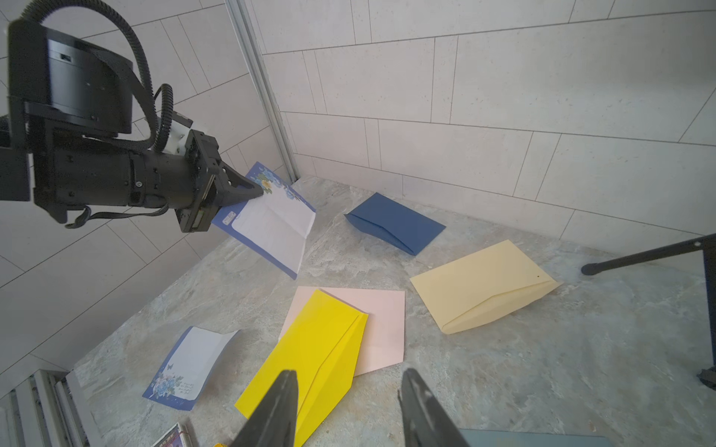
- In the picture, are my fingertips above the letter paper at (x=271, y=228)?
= no
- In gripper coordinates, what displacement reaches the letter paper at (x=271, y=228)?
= left 102 mm, down 51 mm, forward 237 mm
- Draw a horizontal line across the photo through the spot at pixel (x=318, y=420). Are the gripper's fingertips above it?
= yes
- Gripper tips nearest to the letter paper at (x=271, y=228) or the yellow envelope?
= letter paper
